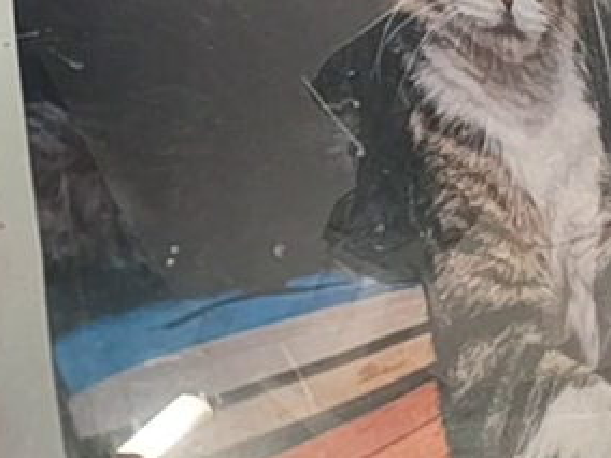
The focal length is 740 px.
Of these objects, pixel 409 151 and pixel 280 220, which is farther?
pixel 409 151

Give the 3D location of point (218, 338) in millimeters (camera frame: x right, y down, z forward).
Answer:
(-15, 19, 126)

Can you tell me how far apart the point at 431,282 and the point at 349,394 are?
3.3 centimetres

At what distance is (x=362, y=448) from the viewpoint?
14.8cm

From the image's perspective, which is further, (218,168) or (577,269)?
(577,269)

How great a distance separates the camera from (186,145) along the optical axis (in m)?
0.124

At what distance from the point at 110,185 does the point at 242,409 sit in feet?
0.151

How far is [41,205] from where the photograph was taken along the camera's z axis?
10.6 cm

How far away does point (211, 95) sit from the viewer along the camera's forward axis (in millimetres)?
128

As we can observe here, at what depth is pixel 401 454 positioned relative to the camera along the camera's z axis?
15.5 centimetres

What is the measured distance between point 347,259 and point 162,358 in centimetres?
4.6

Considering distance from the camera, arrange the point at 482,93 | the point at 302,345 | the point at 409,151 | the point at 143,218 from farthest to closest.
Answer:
the point at 482,93 → the point at 409,151 → the point at 302,345 → the point at 143,218

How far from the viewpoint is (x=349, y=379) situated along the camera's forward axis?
146 millimetres

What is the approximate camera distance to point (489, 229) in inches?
7.01

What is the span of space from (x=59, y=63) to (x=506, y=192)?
11.8 centimetres

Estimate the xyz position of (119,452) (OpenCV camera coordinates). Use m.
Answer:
(-0.029, 0.036, 0.112)

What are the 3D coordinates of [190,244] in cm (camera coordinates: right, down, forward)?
(-1.9, 0.3, 12.4)

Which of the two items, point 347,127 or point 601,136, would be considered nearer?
point 347,127

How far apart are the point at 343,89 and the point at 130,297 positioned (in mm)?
64

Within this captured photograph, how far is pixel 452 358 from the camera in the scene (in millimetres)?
168

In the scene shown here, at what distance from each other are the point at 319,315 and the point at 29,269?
5.9 centimetres

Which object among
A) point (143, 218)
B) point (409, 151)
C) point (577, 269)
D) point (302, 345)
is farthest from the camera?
point (577, 269)

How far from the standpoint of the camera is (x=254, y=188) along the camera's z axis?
0.438ft
